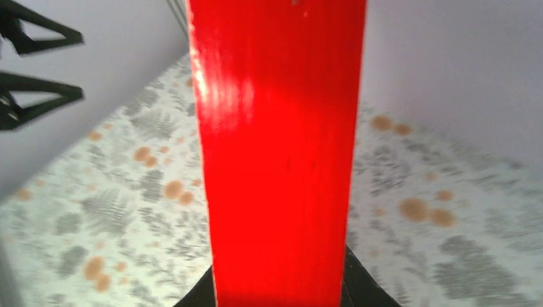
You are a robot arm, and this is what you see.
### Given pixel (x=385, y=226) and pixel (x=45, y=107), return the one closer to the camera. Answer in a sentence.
Pixel (x=45, y=107) is nearer.

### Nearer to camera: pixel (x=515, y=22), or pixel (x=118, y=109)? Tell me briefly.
Pixel (x=515, y=22), it seems.

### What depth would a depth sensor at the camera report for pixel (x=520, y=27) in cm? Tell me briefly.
Approximately 30.6 centimetres.

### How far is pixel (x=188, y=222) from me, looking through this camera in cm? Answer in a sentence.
The camera is 51.0 centimetres from pixel (x=188, y=222).

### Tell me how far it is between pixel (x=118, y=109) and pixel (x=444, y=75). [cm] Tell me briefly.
Looks like 80.8 centimetres.

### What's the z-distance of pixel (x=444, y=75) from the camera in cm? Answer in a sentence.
It's roughly 41.2 centimetres from the lens.

